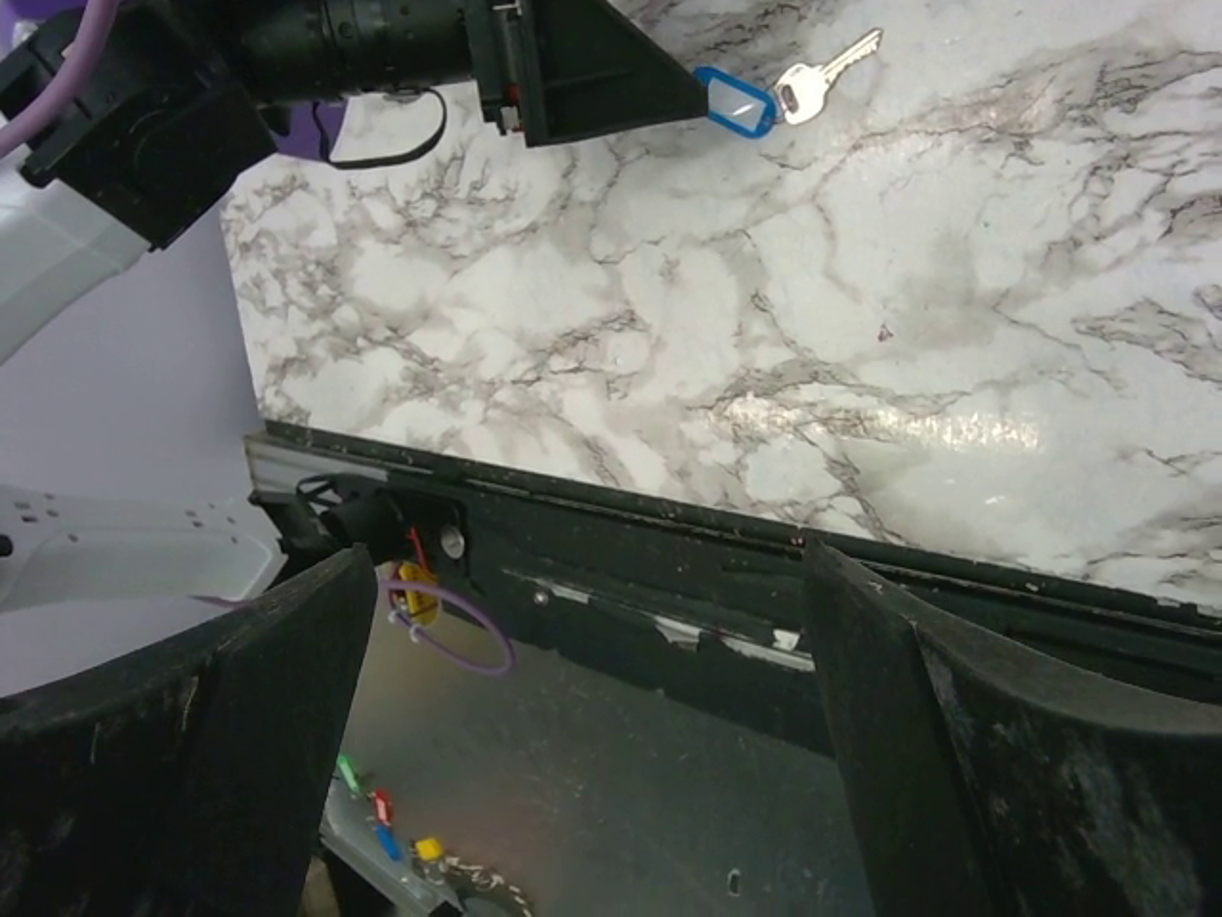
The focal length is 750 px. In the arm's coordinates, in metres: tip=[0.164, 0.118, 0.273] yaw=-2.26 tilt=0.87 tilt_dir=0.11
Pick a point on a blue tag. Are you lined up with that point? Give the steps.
Blue tag: at (739, 106)
Going straight down, the gripper lands at: (977, 368)
Gap right in the picture ≈ -0.125 m
Gap up in the picture ≈ 0.121 m
Picture right, in the arm's axes = (cos(yaw), sin(yaw)) = (cos(-2.26), sin(-2.26)) = (-0.636, -0.772)
Picture up, in the arm's axes = (-sin(yaw), cos(yaw)) = (0.772, -0.636)
Move = gap right × picture right + gap up × picture up = -0.125 × (-0.636, -0.772) + 0.121 × (0.772, -0.636) = (0.173, 0.020) m
Target = tip + move = (0.164, 0.118) + (0.173, 0.020) = (0.337, 0.138) m
Length of the move = √(0.173² + 0.020²) = 0.174 m
Lined up (within 0.02 m)? 0.174 ≥ 0.02, so no
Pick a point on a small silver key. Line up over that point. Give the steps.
Small silver key: at (804, 85)
Going straight down, the gripper lands at: (977, 368)
Gap right in the picture ≈ -0.093 m
Gap up in the picture ≈ 0.128 m
Picture right, in the arm's axes = (cos(yaw), sin(yaw)) = (cos(-2.26), sin(-2.26)) = (-0.636, -0.772)
Picture up, in the arm's axes = (-sin(yaw), cos(yaw)) = (0.772, -0.636)
Move = gap right × picture right + gap up × picture up = -0.093 × (-0.636, -0.772) + 0.128 × (0.772, -0.636) = (0.158, -0.010) m
Target = tip + move = (0.164, 0.118) + (0.158, -0.010) = (0.322, 0.108) m
Length of the move = √(0.158² + (-0.010)²) = 0.158 m
Lined up before moving (within 0.02 m)? 0.158 ≥ 0.02, so no
